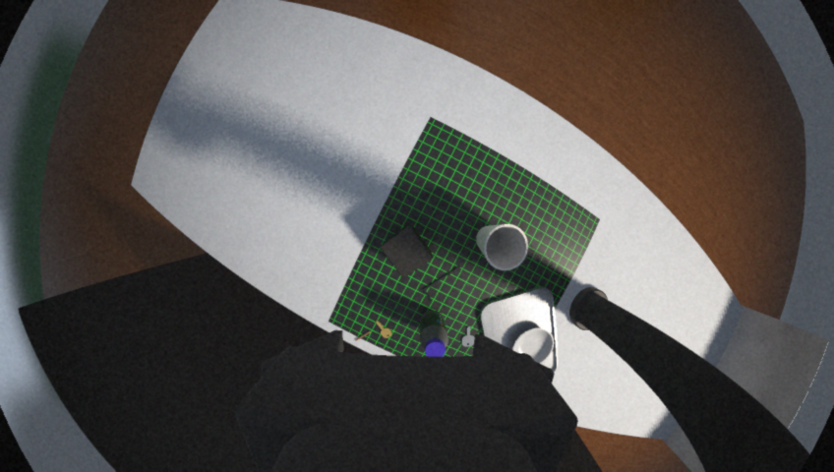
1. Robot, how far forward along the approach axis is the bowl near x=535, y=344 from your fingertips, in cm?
31.9 cm
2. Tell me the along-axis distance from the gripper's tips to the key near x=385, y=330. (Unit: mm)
330 mm
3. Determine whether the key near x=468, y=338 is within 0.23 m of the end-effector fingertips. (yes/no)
No
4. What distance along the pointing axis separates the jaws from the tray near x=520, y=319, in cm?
32.4 cm
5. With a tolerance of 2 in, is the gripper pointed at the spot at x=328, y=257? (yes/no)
No
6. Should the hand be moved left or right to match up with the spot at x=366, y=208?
Left
